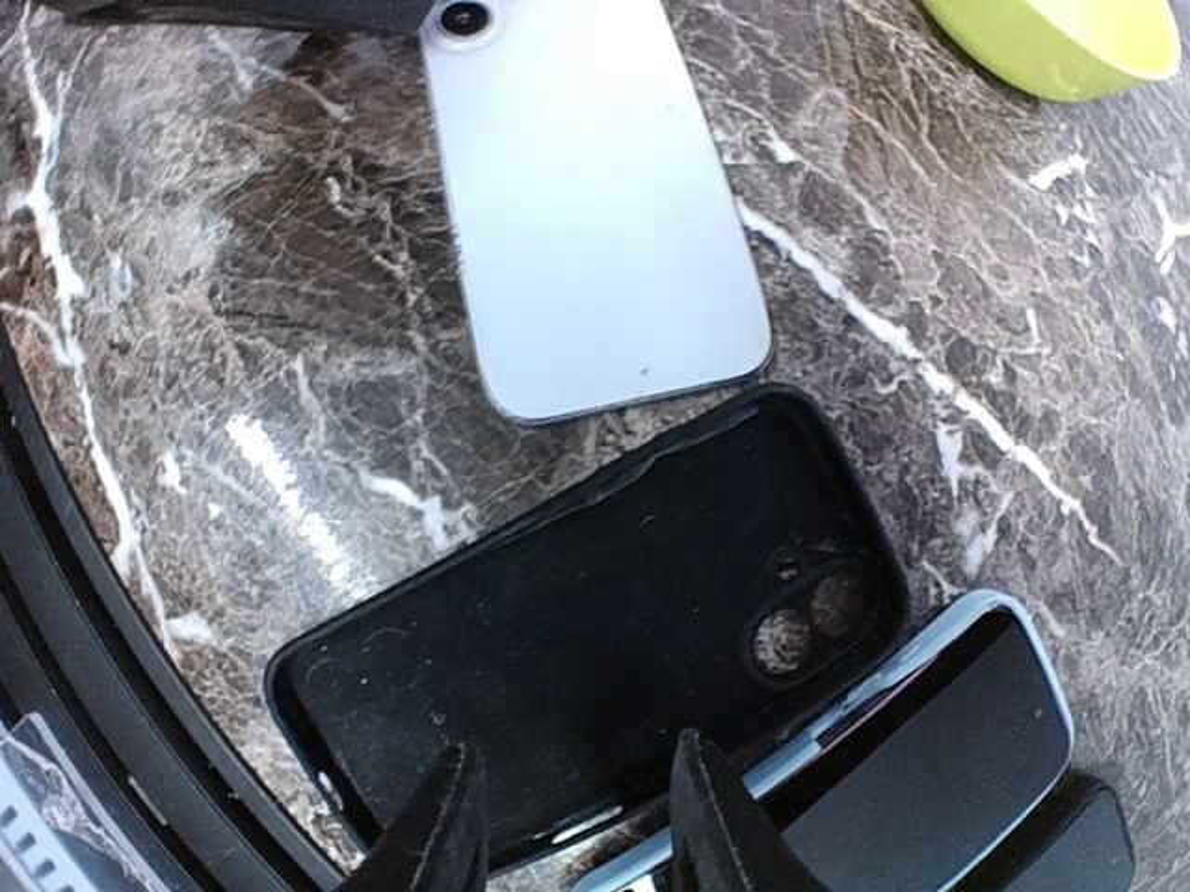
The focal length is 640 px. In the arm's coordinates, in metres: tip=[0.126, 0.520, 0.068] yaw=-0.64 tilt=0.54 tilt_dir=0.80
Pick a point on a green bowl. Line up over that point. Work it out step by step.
Green bowl: pixel (1068, 51)
Spot straight below the gripper: (565, 687)
Error right in the image ≈ 0.142 m
Error up in the image ≈ 0.167 m
Image right, in the arm's axes = (cos(yaw), sin(yaw)) = (cos(-0.64), sin(-0.64)) = (0.802, -0.597)
Image up, in the arm's axes = (-sin(yaw), cos(yaw)) = (0.597, 0.802)
Move = error right × image right + error up × image up = 0.142 × (0.802, -0.597) + 0.167 × (0.597, 0.802) = (0.214, 0.049) m
New position = tip + move = (0.126, 0.520) + (0.214, 0.049) = (0.340, 0.569) m
Distance to move = √(0.214² + 0.049²) = 0.220 m
Lined up before the move (within 0.02 m)? 0.220 ≥ 0.02, so no
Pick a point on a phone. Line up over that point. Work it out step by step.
Phone: pixel (614, 288)
Spot straight below the gripper: (565, 687)
Error right in the image ≈ 0.012 m
Error up in the image ≈ 0.093 m
Image right, in the arm's axes = (cos(yaw), sin(yaw)) = (cos(-0.64), sin(-0.64)) = (0.802, -0.597)
Image up, in the arm's axes = (-sin(yaw), cos(yaw)) = (0.597, 0.802)
Move = error right × image right + error up × image up = 0.012 × (0.802, -0.597) + 0.093 × (0.597, 0.802) = (0.065, 0.067) m
New position = tip + move = (0.126, 0.520) + (0.065, 0.067) = (0.191, 0.587) m
Distance to move = √(0.065² + 0.067²) = 0.093 m
Lined up before the move (within 0.02 m)? 0.093 ≥ 0.02, so no
